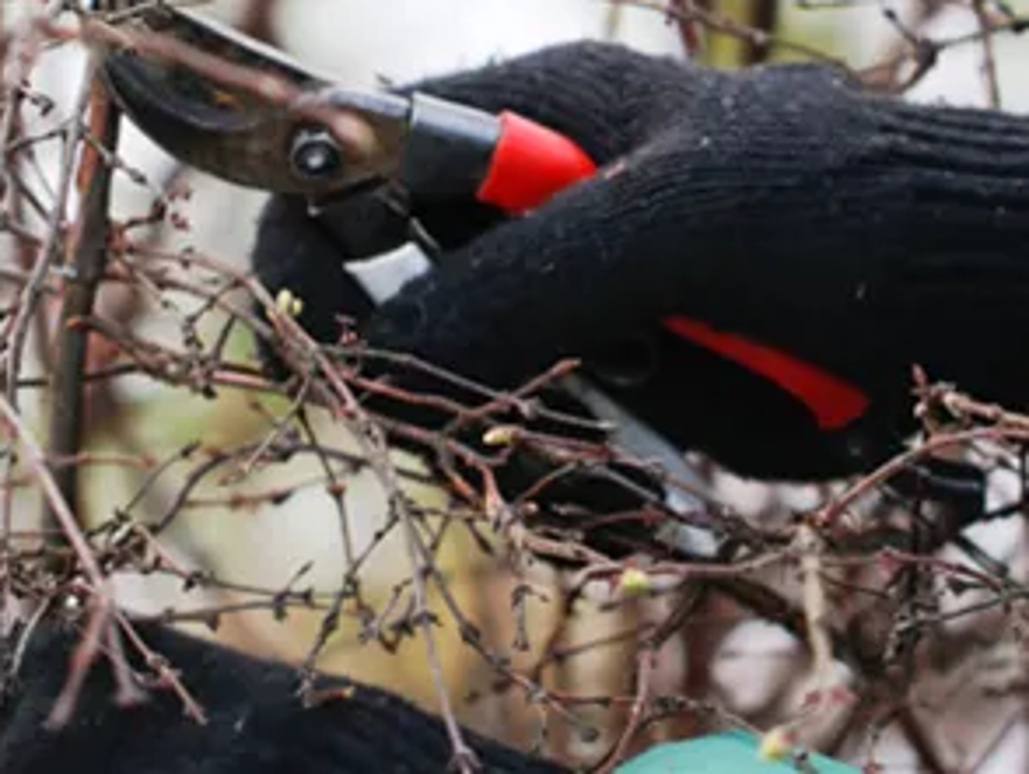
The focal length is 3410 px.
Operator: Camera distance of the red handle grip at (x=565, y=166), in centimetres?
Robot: 80.4 centimetres
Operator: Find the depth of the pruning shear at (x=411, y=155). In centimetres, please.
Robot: 79.1 centimetres
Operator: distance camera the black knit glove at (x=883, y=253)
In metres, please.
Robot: 0.772 metres
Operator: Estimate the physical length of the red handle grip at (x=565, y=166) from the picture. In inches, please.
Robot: 4.2 inches
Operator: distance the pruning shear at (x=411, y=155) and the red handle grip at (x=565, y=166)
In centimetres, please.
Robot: 3.9 centimetres
